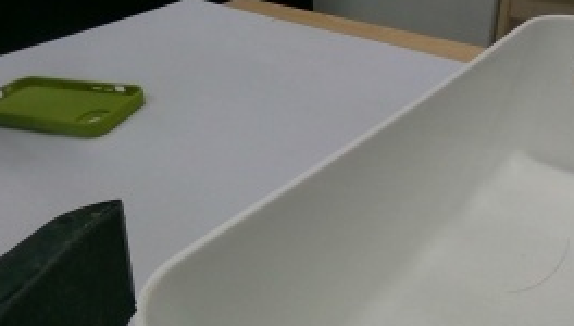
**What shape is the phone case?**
Rectangular with rounded corners

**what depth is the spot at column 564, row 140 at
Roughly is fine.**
~285 mm

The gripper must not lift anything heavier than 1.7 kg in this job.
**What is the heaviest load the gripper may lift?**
1.7 kg

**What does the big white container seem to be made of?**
Smooth plastic

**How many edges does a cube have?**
12 edges

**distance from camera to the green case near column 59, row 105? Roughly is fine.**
~449 mm

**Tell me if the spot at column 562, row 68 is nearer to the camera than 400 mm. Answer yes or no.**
yes

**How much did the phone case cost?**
I can't tell its price from the photo.

